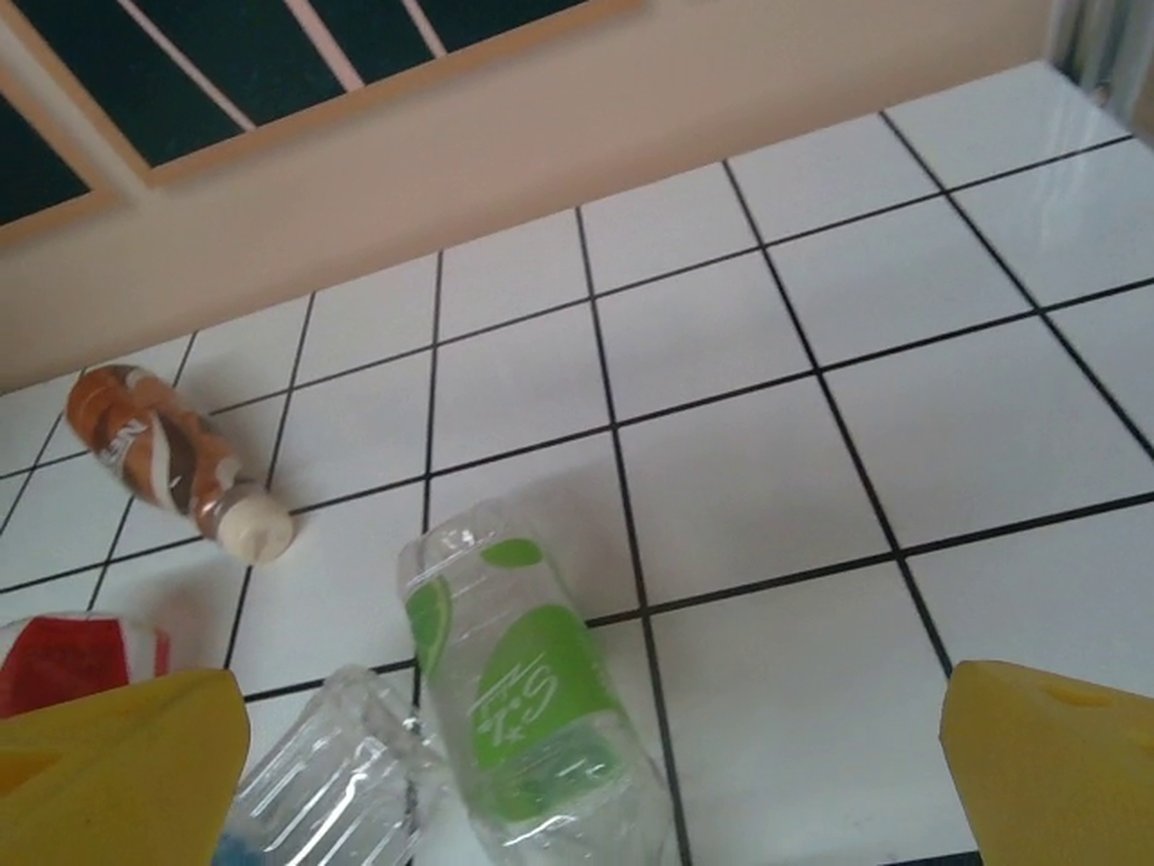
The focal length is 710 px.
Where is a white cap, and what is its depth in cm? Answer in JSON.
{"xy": [255, 531], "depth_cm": 34.4}
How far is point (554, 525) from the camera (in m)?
0.325
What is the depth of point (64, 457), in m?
0.477
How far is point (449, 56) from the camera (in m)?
0.414
